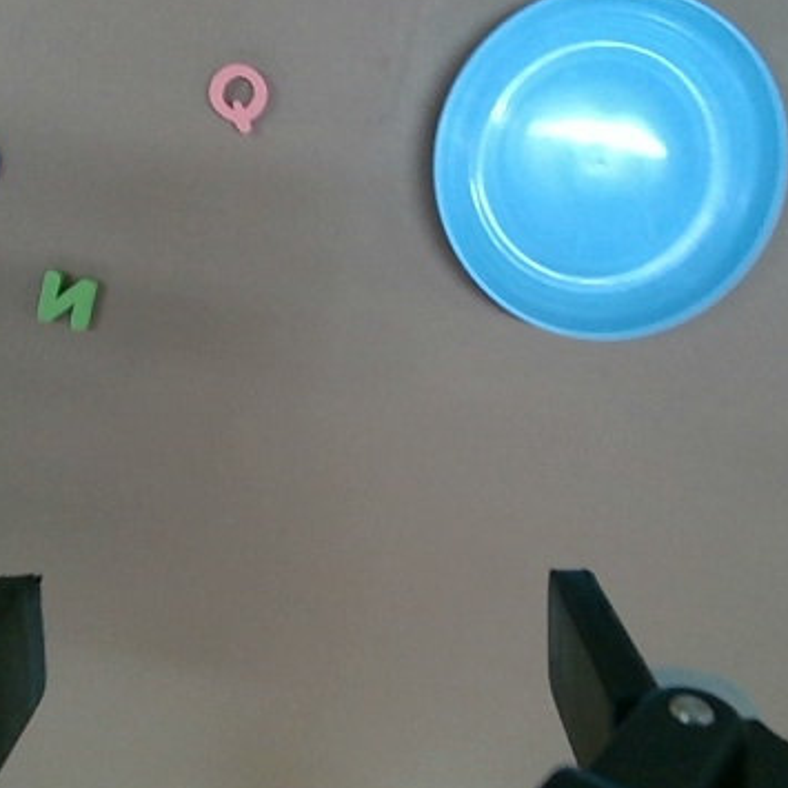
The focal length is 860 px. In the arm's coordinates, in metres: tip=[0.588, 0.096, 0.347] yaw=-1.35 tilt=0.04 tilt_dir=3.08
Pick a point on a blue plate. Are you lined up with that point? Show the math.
Blue plate: at (615, 138)
Where the gripper would land: (334, 282)
Error right in the image ≈ 0.162 m
Error up in the image ≈ 0.083 m
Image right, in the arm's axes = (cos(yaw), sin(yaw)) = (cos(-1.35), sin(-1.35)) = (0.219, -0.976)
Image up, in the arm's axes = (-sin(yaw), cos(yaw)) = (0.976, 0.219)
Move = error right × image right + error up × image up = 0.162 × (0.219, -0.976) + 0.083 × (0.976, 0.219) = (0.116, -0.140) m
New position = tip + move = (0.588, 0.096) + (0.116, -0.140) = (0.704, -0.044) m
Distance to move = √(0.116² + (-0.140)²) = 0.182 m
Lined up (within 0.02 m)? 0.182 ≥ 0.02, so no
